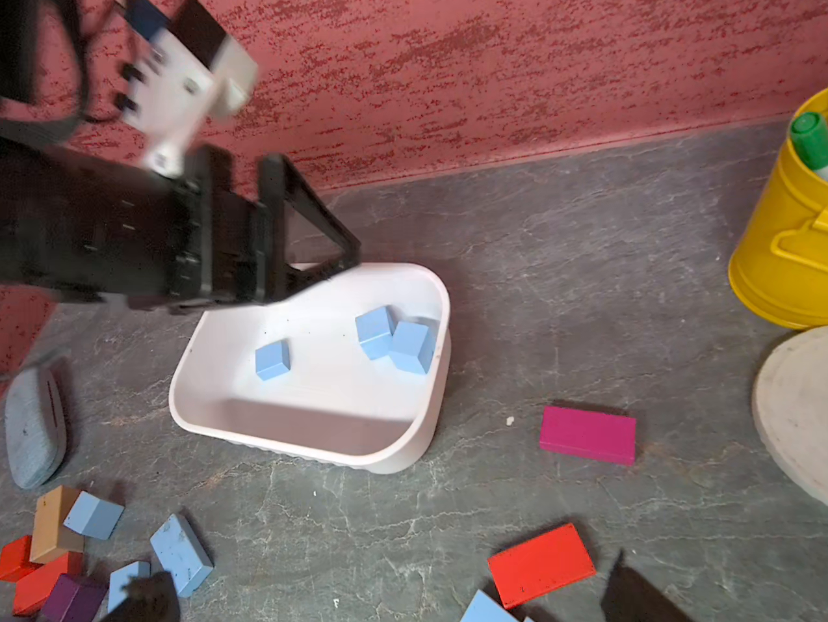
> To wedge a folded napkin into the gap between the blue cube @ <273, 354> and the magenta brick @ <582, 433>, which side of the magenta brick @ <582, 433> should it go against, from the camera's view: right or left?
left
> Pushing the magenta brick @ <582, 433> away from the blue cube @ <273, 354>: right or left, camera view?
right
